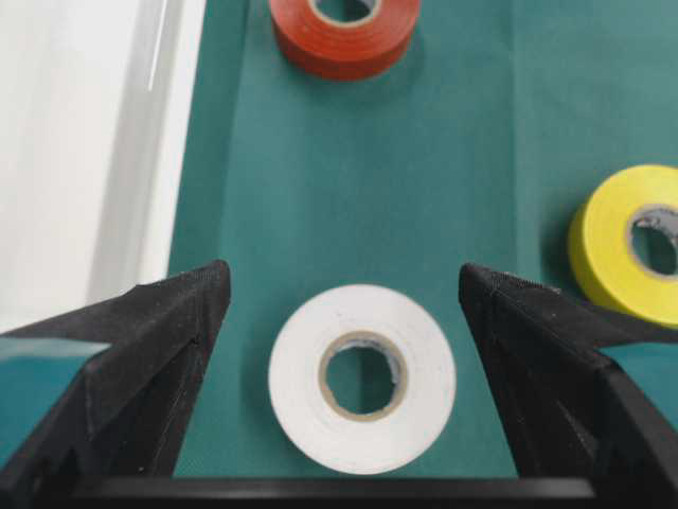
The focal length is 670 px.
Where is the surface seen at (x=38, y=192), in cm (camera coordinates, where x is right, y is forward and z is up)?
(-13.2, 30.8, 2.6)

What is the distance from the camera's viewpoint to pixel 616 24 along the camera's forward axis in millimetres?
360

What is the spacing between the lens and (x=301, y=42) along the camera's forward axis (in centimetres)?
32.4

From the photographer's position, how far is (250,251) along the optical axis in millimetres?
308

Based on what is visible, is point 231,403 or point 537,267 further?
point 537,267

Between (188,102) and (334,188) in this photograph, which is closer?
(188,102)

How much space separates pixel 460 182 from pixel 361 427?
0.421 feet

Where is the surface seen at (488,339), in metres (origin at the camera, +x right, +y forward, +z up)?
(0.035, 0.146, -0.019)

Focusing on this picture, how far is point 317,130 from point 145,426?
0.222 metres

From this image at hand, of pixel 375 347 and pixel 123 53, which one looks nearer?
pixel 375 347

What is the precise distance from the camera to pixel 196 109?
32.9cm

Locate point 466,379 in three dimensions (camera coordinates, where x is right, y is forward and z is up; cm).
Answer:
(6.1, 29.5, -5.7)

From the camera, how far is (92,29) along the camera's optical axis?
337mm

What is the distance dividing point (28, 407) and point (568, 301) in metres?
0.092

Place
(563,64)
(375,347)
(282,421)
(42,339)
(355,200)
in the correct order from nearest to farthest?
(42,339), (282,421), (375,347), (355,200), (563,64)

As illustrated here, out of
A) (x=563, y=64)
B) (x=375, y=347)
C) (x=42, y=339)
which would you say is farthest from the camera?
(x=563, y=64)

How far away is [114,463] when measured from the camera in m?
0.121

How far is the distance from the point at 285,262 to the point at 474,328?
0.526 feet

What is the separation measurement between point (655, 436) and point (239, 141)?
267mm

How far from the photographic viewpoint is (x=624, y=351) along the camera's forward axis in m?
0.097

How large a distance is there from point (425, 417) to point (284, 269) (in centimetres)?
9.0

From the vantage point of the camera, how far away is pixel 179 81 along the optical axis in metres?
0.286

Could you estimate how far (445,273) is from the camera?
0.310 m
